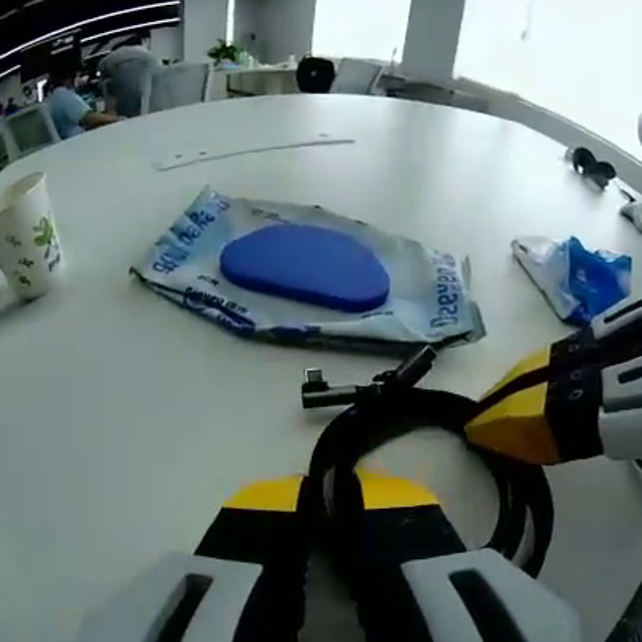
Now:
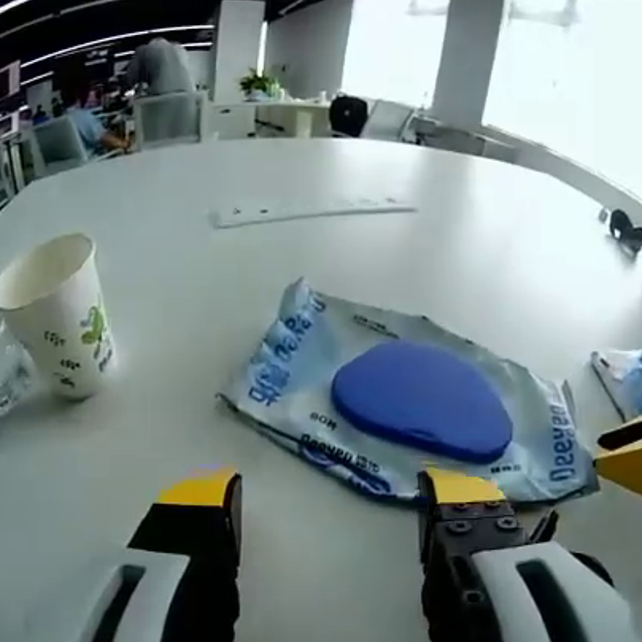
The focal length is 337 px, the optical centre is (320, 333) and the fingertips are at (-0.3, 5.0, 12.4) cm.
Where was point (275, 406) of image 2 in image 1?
[172, 273]
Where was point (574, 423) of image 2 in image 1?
[465, 283]
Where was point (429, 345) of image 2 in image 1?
[318, 226]
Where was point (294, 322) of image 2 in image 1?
[197, 216]
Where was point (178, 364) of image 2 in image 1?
[110, 261]
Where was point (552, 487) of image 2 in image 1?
[430, 332]
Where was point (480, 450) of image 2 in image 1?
[352, 298]
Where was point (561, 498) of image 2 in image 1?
[440, 342]
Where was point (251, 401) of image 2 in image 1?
[154, 271]
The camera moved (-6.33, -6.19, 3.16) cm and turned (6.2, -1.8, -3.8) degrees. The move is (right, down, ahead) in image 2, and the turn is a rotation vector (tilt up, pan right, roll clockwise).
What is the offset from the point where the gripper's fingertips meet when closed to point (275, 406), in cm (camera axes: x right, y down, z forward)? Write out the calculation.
Same point in image 1: (172, 273)
Lens distortion: too large to triangulate
Depth ≈ 17.7 cm
Right of the camera = (x - centre x) * depth / focal length = (275 - 320) * 17.7 / 337 = -2.4 cm
Down from the camera = (y - centre y) * depth / focal length = (406 - 333) * 17.7 / 337 = 3.8 cm
Offset = (right, down, depth) - fingertips = (-2.4, 3.8, 17.7) - (-0.3, 5.0, 12.4) = (-2.1, -1.2, 5.3) cm
Between the fingers? no
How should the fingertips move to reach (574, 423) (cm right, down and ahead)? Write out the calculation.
Same point in image 1: (465, 283)
Lens distortion: too large to triangulate
Depth ≈ 16.6 cm
Right of the camera ≈ 16.4 cm
Down from the camera ≈ 5.8 cm
Offset = (right, down, depth) - fingertips = (16.4, 5.8, 16.6) - (-0.3, 5.0, 12.4) = (16.7, 0.8, 4.2) cm
Between the fingers? no
